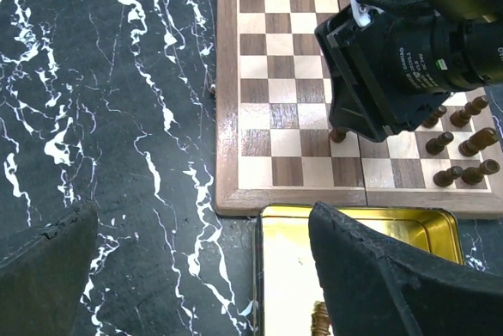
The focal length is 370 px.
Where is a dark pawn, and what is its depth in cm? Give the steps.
Pixel: (435, 145)
Endpoints: (429, 152), (449, 132)
Size in pixels = sqrt((449 - 429)^2 + (152 - 132)^2) = 28 px
Real size ≈ 2.7 cm
Depth = focal length * real size / size in pixels = 370 * 2.7 / 28 = 35.7 cm
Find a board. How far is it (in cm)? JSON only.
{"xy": [281, 162], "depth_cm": 36.6}
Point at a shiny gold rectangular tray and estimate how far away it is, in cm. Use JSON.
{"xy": [422, 227], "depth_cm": 35.0}
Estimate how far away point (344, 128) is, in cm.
33.3
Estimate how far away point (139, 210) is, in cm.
37.7
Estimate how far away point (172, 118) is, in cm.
41.5
